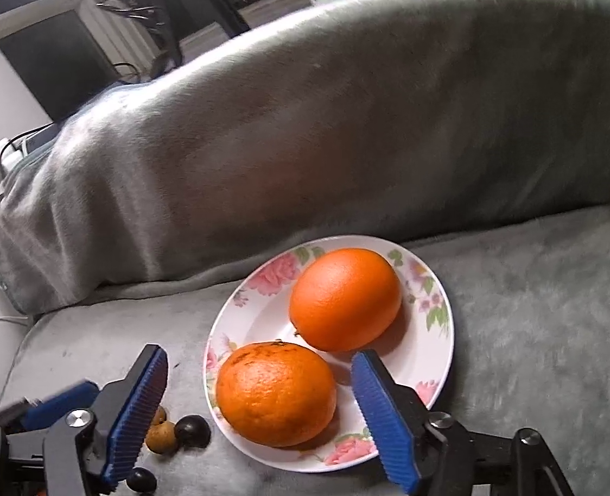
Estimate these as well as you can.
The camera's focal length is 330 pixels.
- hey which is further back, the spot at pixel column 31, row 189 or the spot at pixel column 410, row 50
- the spot at pixel column 31, row 189
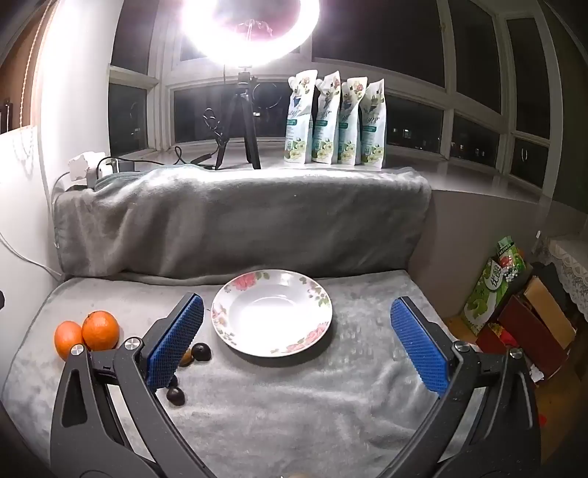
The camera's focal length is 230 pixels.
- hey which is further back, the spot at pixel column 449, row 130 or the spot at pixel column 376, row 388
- the spot at pixel column 449, row 130
